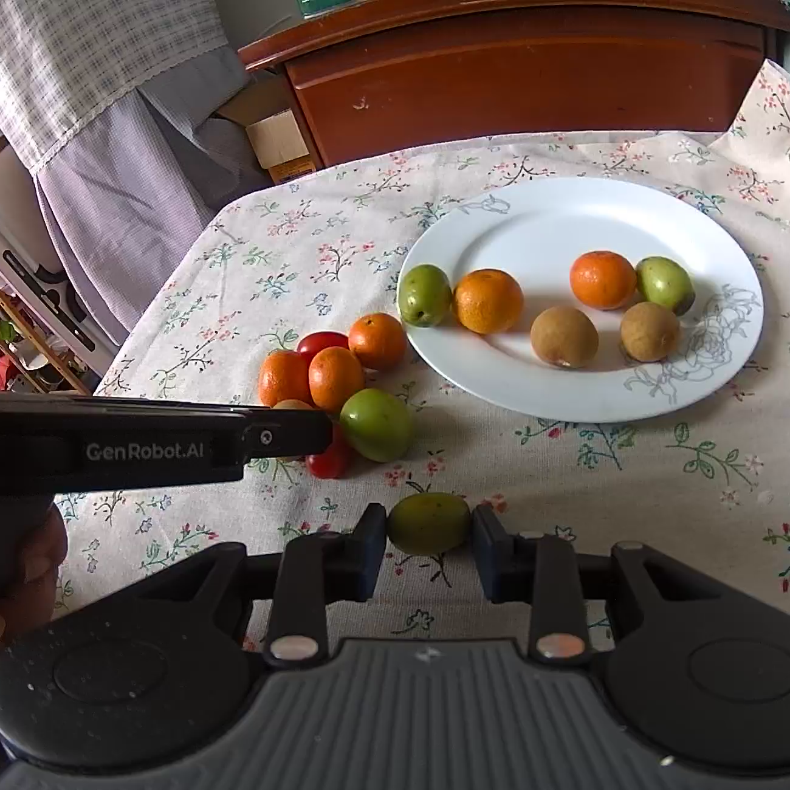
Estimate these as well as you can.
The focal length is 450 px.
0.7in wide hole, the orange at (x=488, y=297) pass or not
No.
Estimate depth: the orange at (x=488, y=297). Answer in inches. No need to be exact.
About 8in.
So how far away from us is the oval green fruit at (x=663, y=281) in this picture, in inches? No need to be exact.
About 7in.
